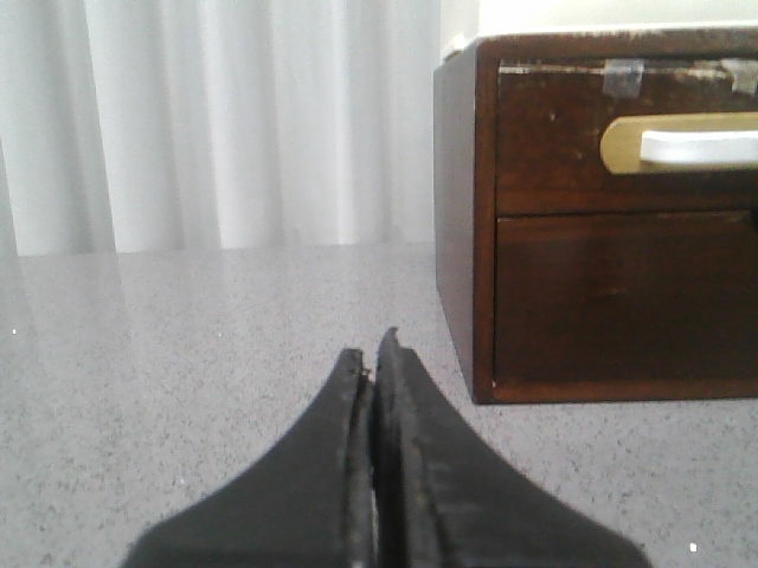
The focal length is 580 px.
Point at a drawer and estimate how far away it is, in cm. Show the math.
Location: (620, 307)
Endpoints: (623, 215), (627, 398)
Apparent size = √((627 − 623)² + (398 − 215)²) = 183 px
Actual size ≈ 11.1 cm
Depth = focal length × actual size ÷ apparent size = 580 × 11.1 ÷ 183 = 35.2 cm
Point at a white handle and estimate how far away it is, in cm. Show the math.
Location: (732, 147)
Endpoints: (698, 131), (698, 163)
Apparent size = 163 − 131 = 32 px
Actual size ≈ 1.6 cm
Depth = focal length × actual size ÷ apparent size = 580 × 1.6 ÷ 32 = 29.0 cm
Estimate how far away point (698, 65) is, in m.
0.30
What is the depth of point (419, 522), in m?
0.06
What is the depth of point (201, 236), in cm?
77.8
